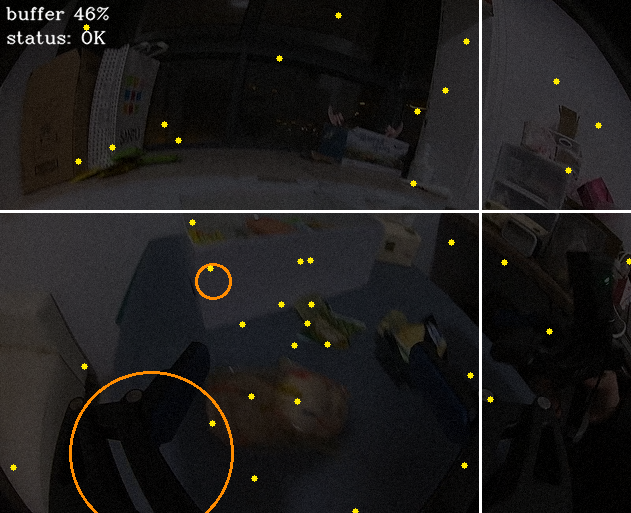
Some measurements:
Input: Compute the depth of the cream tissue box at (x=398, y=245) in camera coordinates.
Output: 49 centimetres
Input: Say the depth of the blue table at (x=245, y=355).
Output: 27 centimetres
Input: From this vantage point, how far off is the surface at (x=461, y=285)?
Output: 107 centimetres
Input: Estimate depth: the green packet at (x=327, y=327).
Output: 29 centimetres
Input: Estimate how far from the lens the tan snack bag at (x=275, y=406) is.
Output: 20 centimetres
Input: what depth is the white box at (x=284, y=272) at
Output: 30 centimetres
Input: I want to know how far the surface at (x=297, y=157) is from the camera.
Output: 82 centimetres
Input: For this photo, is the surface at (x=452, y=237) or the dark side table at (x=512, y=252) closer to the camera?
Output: the dark side table at (x=512, y=252)
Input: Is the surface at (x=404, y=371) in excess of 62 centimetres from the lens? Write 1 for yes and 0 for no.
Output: 0
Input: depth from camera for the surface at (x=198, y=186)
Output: 43 centimetres
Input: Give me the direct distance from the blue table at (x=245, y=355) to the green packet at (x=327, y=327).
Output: 10 centimetres
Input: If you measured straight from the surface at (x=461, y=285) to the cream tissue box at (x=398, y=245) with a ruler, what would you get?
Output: 83 centimetres
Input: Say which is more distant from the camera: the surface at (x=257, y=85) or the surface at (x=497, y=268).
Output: the surface at (x=497, y=268)
